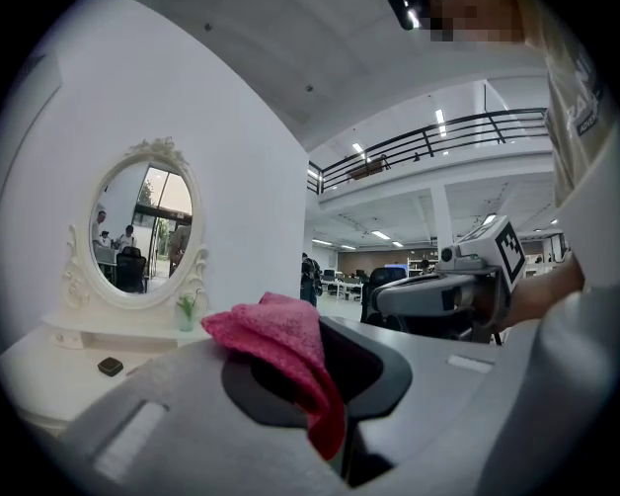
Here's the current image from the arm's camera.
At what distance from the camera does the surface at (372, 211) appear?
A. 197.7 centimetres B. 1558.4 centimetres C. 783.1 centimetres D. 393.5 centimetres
D. 393.5 centimetres
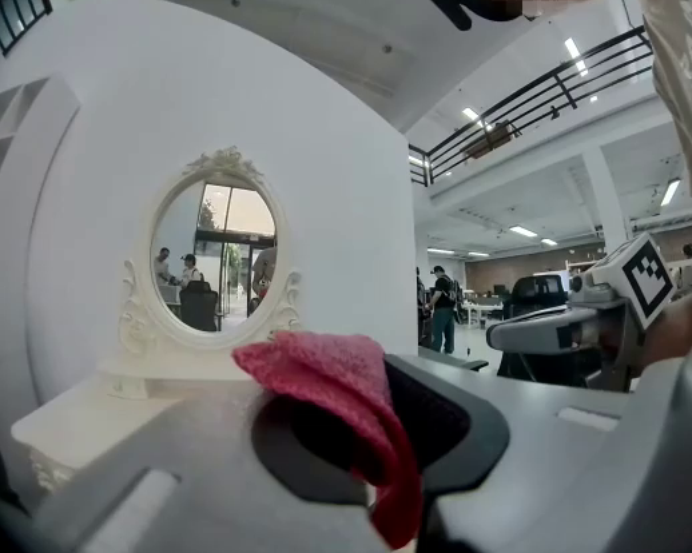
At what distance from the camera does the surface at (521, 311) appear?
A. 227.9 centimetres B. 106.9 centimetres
B. 106.9 centimetres
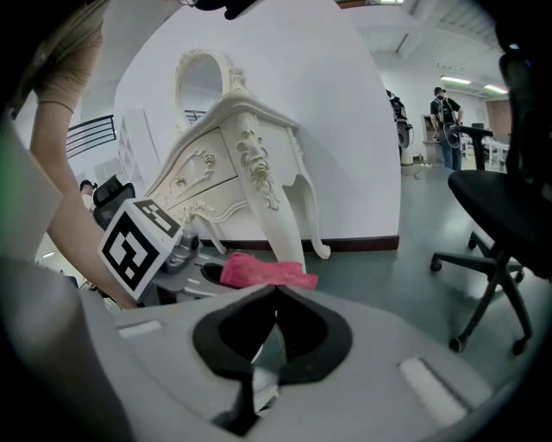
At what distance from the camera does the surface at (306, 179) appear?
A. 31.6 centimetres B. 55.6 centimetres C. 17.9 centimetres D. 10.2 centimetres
B. 55.6 centimetres
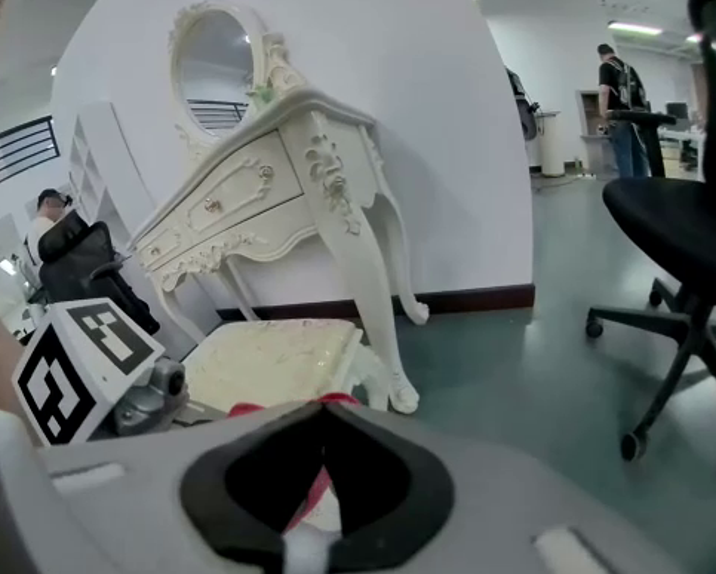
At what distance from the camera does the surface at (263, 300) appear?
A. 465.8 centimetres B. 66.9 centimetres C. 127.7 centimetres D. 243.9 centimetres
C. 127.7 centimetres
